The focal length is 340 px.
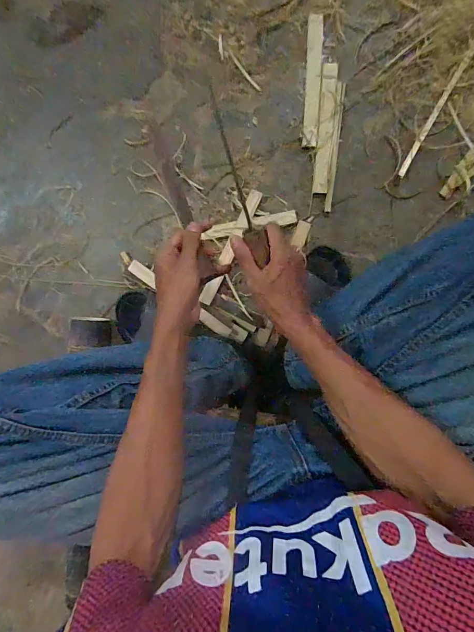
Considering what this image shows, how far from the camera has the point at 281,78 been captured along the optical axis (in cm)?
60.3

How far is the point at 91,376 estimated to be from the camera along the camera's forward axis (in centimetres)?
43.4

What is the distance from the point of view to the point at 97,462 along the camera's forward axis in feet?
1.22

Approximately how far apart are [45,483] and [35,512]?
0.099ft

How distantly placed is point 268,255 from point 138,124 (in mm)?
402

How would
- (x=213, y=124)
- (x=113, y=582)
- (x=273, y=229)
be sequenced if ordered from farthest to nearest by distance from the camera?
(x=213, y=124), (x=273, y=229), (x=113, y=582)

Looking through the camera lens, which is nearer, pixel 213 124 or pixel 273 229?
pixel 273 229

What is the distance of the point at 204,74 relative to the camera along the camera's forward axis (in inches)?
24.21

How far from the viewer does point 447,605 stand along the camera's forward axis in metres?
0.20

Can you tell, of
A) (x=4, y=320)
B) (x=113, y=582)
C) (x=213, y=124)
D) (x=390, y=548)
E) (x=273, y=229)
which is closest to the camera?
(x=390, y=548)

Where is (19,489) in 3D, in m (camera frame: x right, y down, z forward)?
(-0.214, 0.170, 0.334)

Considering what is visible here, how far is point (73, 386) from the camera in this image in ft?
1.34

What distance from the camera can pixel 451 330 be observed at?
351mm

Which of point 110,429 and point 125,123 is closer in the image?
point 110,429

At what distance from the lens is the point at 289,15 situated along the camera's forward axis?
0.59m

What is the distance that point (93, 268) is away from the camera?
2.138ft

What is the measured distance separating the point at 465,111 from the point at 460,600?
0.69 meters

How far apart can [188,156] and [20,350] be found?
502mm

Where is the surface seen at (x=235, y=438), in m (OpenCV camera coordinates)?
(-0.002, 0.150, 0.420)

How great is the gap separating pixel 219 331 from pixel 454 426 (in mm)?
376

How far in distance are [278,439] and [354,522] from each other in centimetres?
14.8

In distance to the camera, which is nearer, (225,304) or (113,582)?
(113,582)

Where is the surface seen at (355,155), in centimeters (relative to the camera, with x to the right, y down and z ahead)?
(20.8, -28.3, 60.4)
